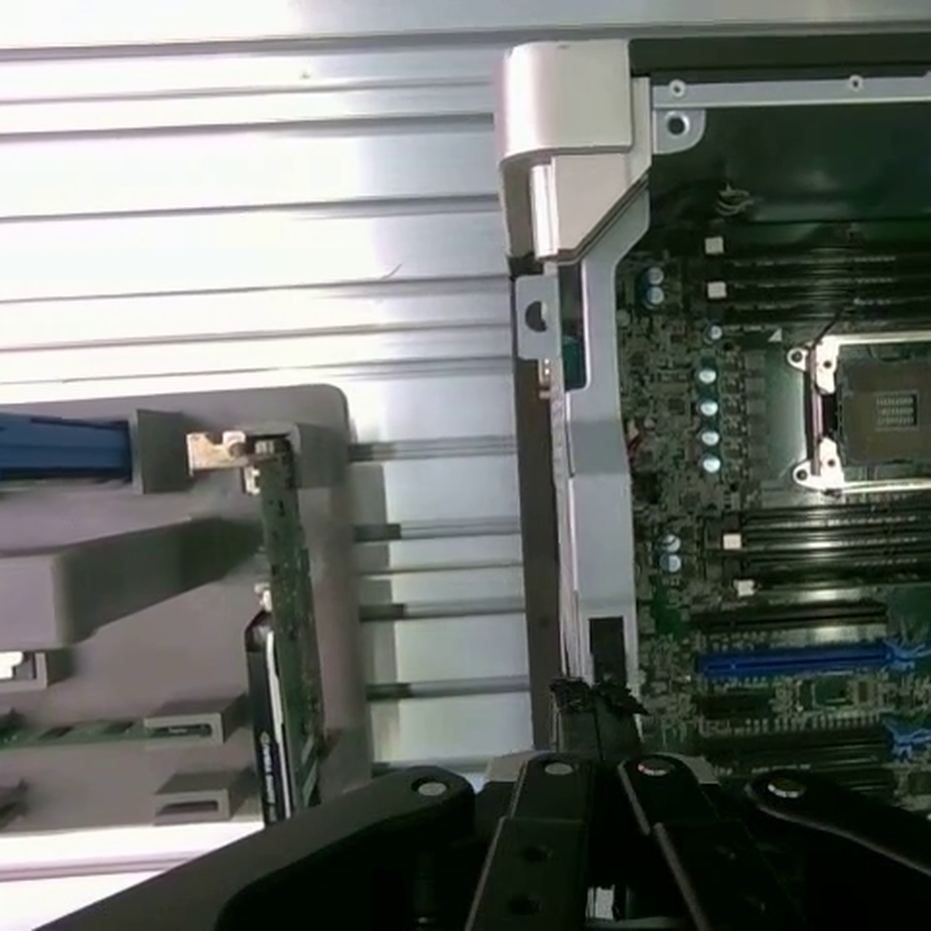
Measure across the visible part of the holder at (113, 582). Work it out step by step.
True size ~ 2.8 cm
Opposite edges: (111, 537), (126, 615)
Apparent size = sqrt((126 - 111)**2 + (615 - 537)**2) = 79 px
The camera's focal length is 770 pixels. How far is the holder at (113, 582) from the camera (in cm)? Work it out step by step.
Distance from the camera = focal length * true size / apparent size = 770 * 2.8 / 79 = 27.3 cm
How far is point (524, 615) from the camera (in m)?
0.379
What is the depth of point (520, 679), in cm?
38.1
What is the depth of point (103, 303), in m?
0.369
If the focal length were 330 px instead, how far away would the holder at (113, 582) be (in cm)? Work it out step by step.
Distance from the camera = focal length * true size / apparent size = 330 * 2.8 / 79 = 11.7 cm
